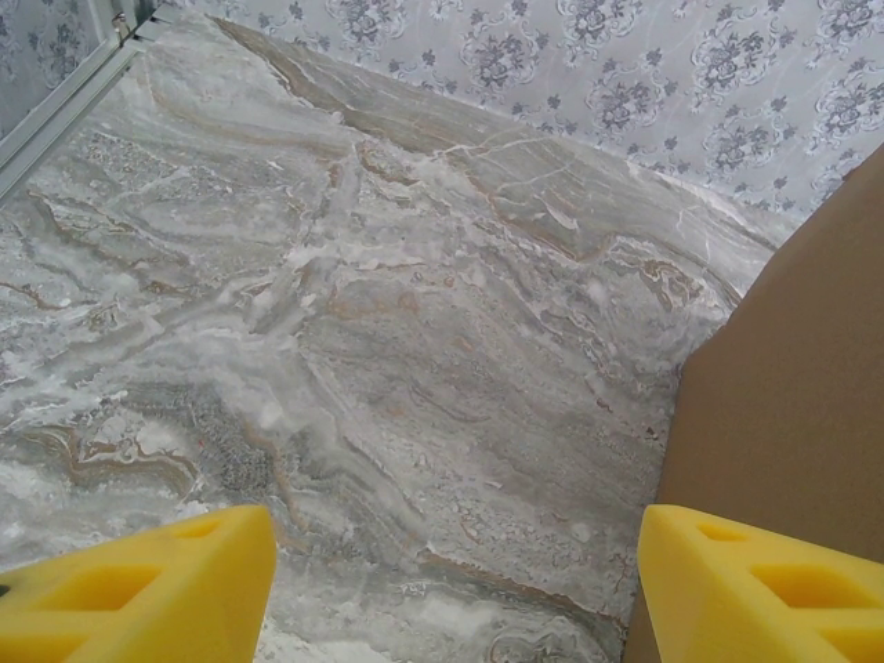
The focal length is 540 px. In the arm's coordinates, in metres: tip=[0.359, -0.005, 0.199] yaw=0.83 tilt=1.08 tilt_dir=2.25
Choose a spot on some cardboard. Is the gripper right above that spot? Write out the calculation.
Cardboard: pixel (775, 449)
Spot straight below the gripper: (344, 639)
Offset right in the image: about 0.158 m
Offset up in the image: about 0.064 m
Image right, in the arm's axes = (cos(yaw), sin(yaw)) = (cos(0.83), sin(0.83)) = (0.675, 0.738)
Image up, in the arm's axes = (-sin(yaw), cos(yaw)) = (-0.738, 0.675)
Move = offset right * image right + offset up * image up = 0.158 * (0.675, 0.738) + 0.064 * (-0.738, 0.675) = (0.059, 0.160) m
Goal = tip + move = (0.359, -0.005) + (0.059, 0.160) = (0.418, 0.155) m
Length of the move = sqrt(0.059^2 + 0.160^2) = 0.171 m
Lined up (within 0.02 m)? 0.171 >= 0.02, so no
